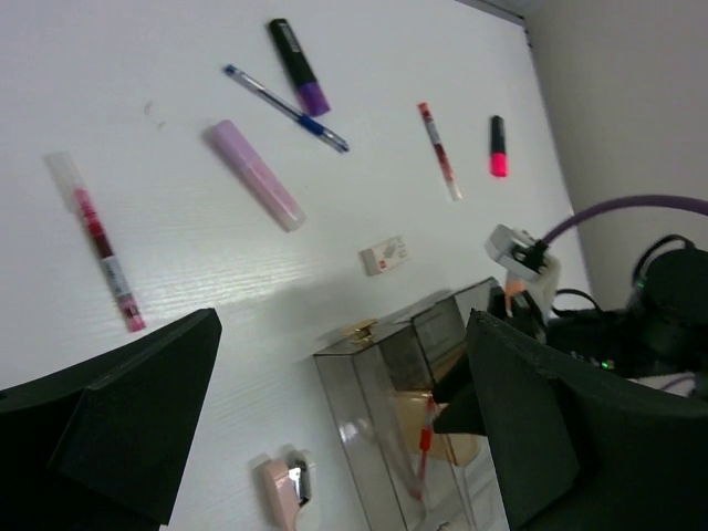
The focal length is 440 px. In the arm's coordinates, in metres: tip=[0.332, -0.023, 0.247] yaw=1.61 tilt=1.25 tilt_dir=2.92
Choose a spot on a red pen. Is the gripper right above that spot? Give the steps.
Red pen: at (60, 160)
Spot straight below the gripper: (161, 362)
Error right in the picture ≈ -0.089 m
Error up in the picture ≈ 0.140 m
Picture right, in the arm's axes = (cos(yaw), sin(yaw)) = (cos(1.61), sin(1.61)) = (-0.039, 0.999)
Picture up, in the arm's axes = (-sin(yaw), cos(yaw)) = (-0.999, -0.039)
Move = error right · picture right + error up · picture up = -0.089 · (-0.039, 0.999) + 0.140 · (-0.999, -0.039) = (-0.136, -0.094) m
New position = tip + move = (0.332, -0.023) + (-0.136, -0.094) = (0.196, -0.117) m
Length of the move = √((-0.136)² + (-0.094)²) = 0.165 m
Lined up (within 0.02 m)? 0.165 ≥ 0.02, so no
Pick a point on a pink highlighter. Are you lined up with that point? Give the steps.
Pink highlighter: at (241, 155)
Spot straight below the gripper: (161, 362)
Error right in the picture ≈ 0.042 m
Error up in the picture ≈ 0.182 m
Picture right, in the arm's axes = (cos(yaw), sin(yaw)) = (cos(1.61), sin(1.61)) = (-0.039, 0.999)
Picture up, in the arm's axes = (-sin(yaw), cos(yaw)) = (-0.999, -0.039)
Move = error right · picture right + error up · picture up = 0.042 · (-0.039, 0.999) + 0.182 · (-0.999, -0.039) = (-0.183, 0.035) m
New position = tip + move = (0.332, -0.023) + (-0.183, 0.035) = (0.149, 0.012) m
Length of the move = √((-0.183)² + 0.035²) = 0.186 m
Lined up (within 0.02 m)? 0.186 ≥ 0.02, so no
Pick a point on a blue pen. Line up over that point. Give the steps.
Blue pen: at (318, 129)
Spot straight below the gripper: (161, 362)
Error right in the picture ≈ 0.127 m
Error up in the picture ≈ 0.246 m
Picture right, in the arm's axes = (cos(yaw), sin(yaw)) = (cos(1.61), sin(1.61)) = (-0.039, 0.999)
Picture up, in the arm's axes = (-sin(yaw), cos(yaw)) = (-0.999, -0.039)
Move = error right · picture right + error up · picture up = 0.127 · (-0.039, 0.999) + 0.246 · (-0.999, -0.039) = (-0.251, 0.117) m
New position = tip + move = (0.332, -0.023) + (-0.251, 0.117) = (0.081, 0.094) m
Length of the move = √((-0.251)² + 0.117²) = 0.277 m
Lined up already (within 0.02 m)? 0.277 ≥ 0.02, so no
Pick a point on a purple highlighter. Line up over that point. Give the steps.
Purple highlighter: at (313, 100)
Spot straight below the gripper: (161, 362)
Error right in the picture ≈ 0.116 m
Error up in the picture ≈ 0.274 m
Picture right, in the arm's axes = (cos(yaw), sin(yaw)) = (cos(1.61), sin(1.61)) = (-0.039, 0.999)
Picture up, in the arm's axes = (-sin(yaw), cos(yaw)) = (-0.999, -0.039)
Move = error right · picture right + error up · picture up = 0.116 · (-0.039, 0.999) + 0.274 · (-0.999, -0.039) = (-0.278, 0.105) m
New position = tip + move = (0.332, -0.023) + (-0.278, 0.105) = (0.054, 0.082) m
Length of the move = √((-0.278)² + 0.105²) = 0.297 m
Lined up already (within 0.02 m)? 0.297 ≥ 0.02, so no
